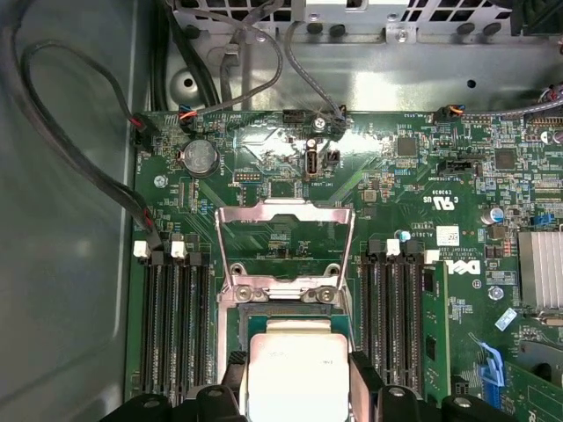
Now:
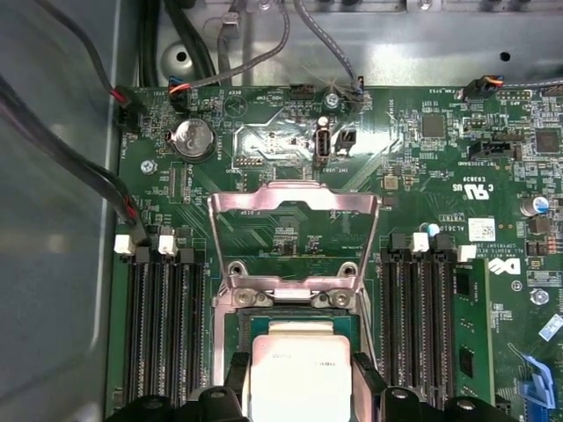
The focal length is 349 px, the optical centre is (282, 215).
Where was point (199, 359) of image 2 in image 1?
[205, 347]
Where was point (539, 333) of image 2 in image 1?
[495, 324]
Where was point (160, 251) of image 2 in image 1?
[172, 254]
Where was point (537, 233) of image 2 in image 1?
[494, 239]
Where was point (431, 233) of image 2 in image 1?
[403, 239]
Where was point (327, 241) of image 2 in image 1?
[315, 245]
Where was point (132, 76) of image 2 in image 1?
[144, 99]
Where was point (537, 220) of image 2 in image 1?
[495, 227]
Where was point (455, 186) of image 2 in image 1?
[425, 198]
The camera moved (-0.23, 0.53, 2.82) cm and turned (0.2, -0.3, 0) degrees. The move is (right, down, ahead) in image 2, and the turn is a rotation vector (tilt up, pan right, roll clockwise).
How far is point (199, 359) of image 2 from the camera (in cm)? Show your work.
Match in image 1: (205, 347)
Lens distortion: small
Without the rotation = (205, 347) rotated by (-0.2, 0.3, 0) degrees = (207, 348)
Parallax in y = 348 - 359 = -11 px
Pixels from centre = 348 - 215 = 133 px
Depth = (focal length · move down - pixels from centre · move ahead) / parallax = (349 · 0.53 - 133 · 2.82) / (-11) = (184.97 - 375.06) / (-11) = -190.09 / (-11) = 17.3 cm
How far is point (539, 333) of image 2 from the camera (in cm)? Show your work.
Match in image 1: (495, 324)
Lens distortion: small
Without the rotation = (495, 324) rotated by (-0.2, 0.3, 0) degrees = (498, 326)
Parallax in x = 498 - 539 = -41 px
Pixels from centre = 498 - 282 = 216 px
Depth = (focal length · move right - pixels from centre · move ahead) / parallax = (349 · (-0.23) - 216 · 2.82) / (-41) = (-80.27 - 609.12) / (-41) = -689.39 / (-41) = 16.8 cm
